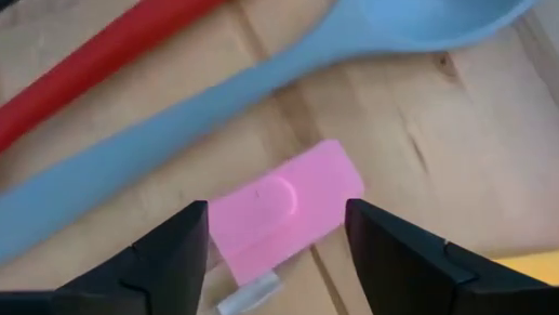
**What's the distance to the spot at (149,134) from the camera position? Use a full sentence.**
The range from the camera to the spot at (149,134) is 123 mm.

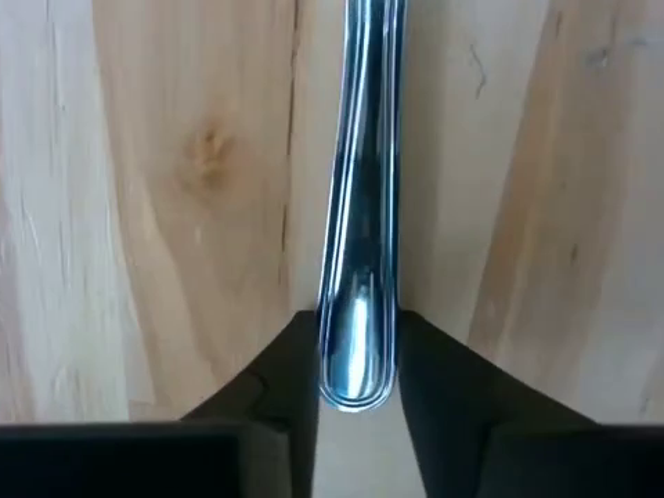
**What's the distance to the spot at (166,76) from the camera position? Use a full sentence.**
The range from the camera to the spot at (166,76) is 83 mm.

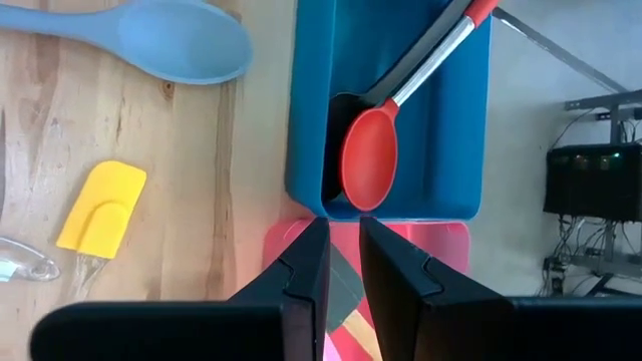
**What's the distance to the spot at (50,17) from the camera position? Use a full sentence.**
The range from the camera to the spot at (50,17) is 179 mm.

